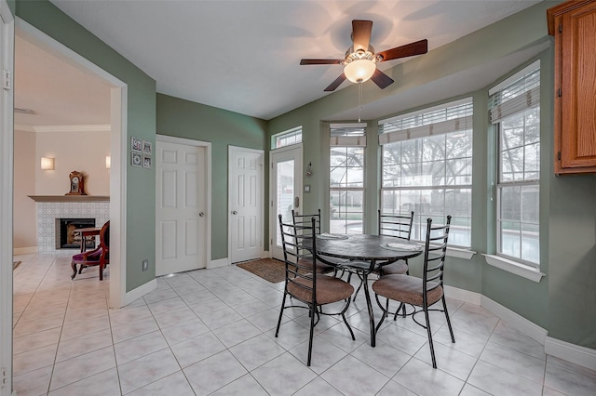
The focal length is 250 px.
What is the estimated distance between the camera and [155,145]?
3.51m

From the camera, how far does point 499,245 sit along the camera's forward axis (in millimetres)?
2625

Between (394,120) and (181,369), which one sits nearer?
(181,369)

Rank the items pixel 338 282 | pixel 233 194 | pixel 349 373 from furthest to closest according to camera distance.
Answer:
pixel 233 194, pixel 338 282, pixel 349 373

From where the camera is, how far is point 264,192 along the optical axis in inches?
193

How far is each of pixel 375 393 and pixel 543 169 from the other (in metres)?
2.18

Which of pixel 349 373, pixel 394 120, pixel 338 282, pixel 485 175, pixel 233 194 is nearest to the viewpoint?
pixel 349 373

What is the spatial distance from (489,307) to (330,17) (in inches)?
126

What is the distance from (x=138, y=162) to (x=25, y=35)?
1355 mm

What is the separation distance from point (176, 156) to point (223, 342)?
2.86m

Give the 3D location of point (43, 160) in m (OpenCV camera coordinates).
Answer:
(-5.27, -0.78, 5.24)

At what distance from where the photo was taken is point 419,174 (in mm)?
3320

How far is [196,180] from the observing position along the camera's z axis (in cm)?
412

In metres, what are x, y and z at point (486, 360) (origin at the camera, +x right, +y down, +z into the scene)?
(1.38, 1.19, 1.85)

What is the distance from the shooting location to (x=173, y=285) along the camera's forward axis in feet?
11.1

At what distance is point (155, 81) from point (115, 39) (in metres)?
0.84

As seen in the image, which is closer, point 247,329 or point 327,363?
point 327,363

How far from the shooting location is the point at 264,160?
488cm

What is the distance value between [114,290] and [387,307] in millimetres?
2894

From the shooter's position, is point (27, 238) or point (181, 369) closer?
point (181, 369)

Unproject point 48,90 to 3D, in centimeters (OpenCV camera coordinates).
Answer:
(-352, -152, 358)

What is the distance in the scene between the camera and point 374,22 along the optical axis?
220 centimetres

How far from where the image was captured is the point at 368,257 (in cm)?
190
